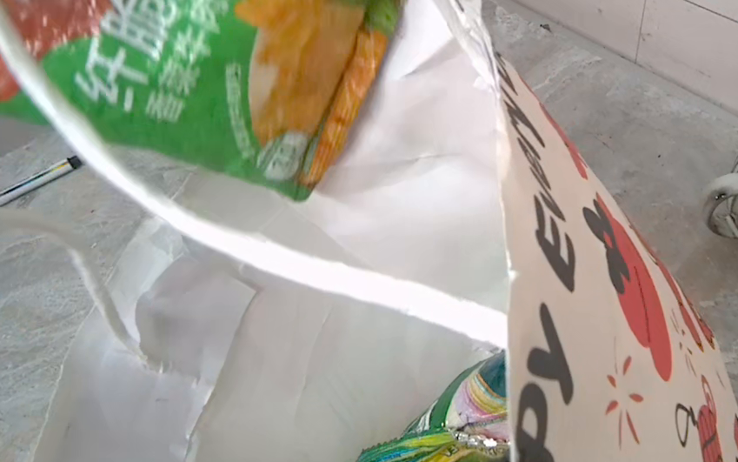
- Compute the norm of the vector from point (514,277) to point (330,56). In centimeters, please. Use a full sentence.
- The distance from point (514,277) to point (330,56) is 12.9cm.
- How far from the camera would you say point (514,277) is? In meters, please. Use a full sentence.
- The depth of point (514,277) is 0.094m.
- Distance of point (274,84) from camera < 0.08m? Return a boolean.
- false
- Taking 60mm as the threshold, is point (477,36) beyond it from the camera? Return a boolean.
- true
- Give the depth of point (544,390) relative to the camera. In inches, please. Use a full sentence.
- Looking through the camera, point (544,390) is about 3.6in away.
